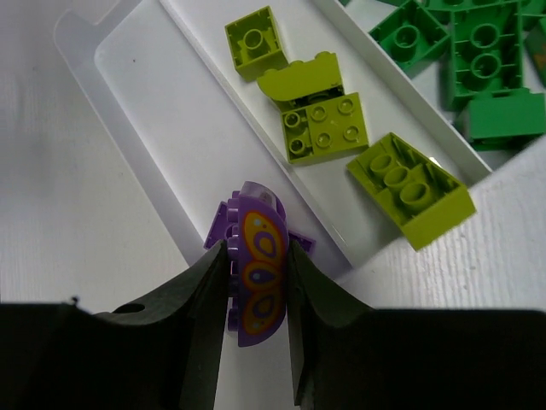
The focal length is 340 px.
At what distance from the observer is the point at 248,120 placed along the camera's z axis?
229mm

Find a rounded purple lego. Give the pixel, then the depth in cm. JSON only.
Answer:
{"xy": [261, 273], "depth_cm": 12.8}

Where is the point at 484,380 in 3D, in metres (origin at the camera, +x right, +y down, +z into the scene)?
(0.019, 0.015, 0.030)

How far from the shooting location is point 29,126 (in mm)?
294

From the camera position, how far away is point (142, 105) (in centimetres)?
25.7

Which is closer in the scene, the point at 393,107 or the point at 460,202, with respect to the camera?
the point at 460,202

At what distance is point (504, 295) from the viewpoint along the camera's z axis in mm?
182

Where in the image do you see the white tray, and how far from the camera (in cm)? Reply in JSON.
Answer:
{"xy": [127, 102], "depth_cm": 26.1}

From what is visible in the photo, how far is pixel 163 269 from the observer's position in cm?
24.5

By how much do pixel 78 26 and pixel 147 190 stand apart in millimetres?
147

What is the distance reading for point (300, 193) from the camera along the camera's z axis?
0.206 meters

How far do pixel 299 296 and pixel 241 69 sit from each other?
0.169 meters

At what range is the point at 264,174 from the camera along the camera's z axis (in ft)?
0.735

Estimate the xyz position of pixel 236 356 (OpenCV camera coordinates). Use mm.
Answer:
(-25, 99, 224)

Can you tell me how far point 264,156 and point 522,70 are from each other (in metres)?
0.146

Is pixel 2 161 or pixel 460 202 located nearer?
pixel 460 202

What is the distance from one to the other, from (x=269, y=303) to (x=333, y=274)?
8.5 cm

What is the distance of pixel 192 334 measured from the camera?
0.236 feet

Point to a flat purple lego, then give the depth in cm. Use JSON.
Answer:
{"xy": [215, 233], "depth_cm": 20.9}

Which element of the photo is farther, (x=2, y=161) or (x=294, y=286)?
(x=2, y=161)
